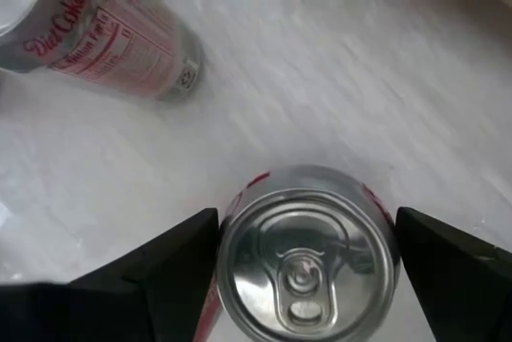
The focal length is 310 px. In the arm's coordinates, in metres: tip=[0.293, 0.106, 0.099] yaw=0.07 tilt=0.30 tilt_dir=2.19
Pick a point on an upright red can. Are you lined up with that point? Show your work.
Upright red can: pixel (305, 256)
Where the gripper would land: (309, 223)
Gap right in the image ≈ 0.001 m
Gap up in the image ≈ -0.007 m
Image right, in the arm's axes = (cos(yaw), sin(yaw)) = (cos(0.07), sin(0.07)) = (0.998, 0.070)
Image up, in the arm's axes = (-sin(yaw), cos(yaw)) = (-0.070, 0.998)
Move = gap right × image right + gap up × image up = 0.001 × (0.998, 0.070) + (-0.007) × (-0.070, 0.998) = (0.001, -0.007) m
Target = tip + move = (0.293, 0.106) + (0.001, -0.007) = (0.294, 0.099) m
Length of the move = √(0.001² + (-0.007)²) = 0.007 m
Lined up (within 0.02 m)? 0.007 < 0.02, so yes
